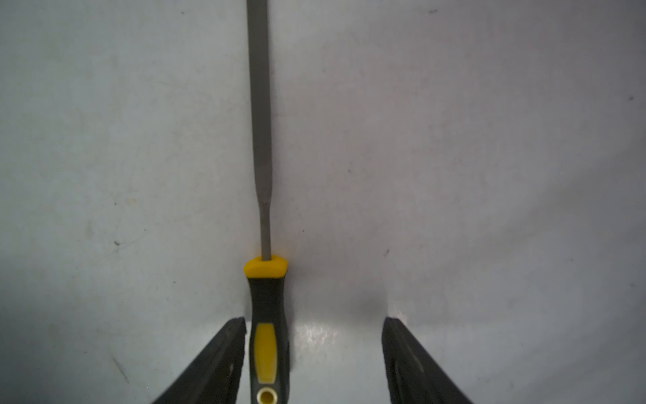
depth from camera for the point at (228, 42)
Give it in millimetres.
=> approximately 84 millimetres
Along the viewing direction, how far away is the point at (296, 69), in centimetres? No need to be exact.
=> approximately 8 centimetres
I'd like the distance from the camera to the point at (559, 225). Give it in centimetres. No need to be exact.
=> approximately 9 centimetres
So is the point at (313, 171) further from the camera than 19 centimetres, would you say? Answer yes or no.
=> no
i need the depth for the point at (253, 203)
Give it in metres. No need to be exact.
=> approximately 0.09 metres
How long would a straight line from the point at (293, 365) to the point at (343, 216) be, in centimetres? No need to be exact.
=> approximately 7 centimetres
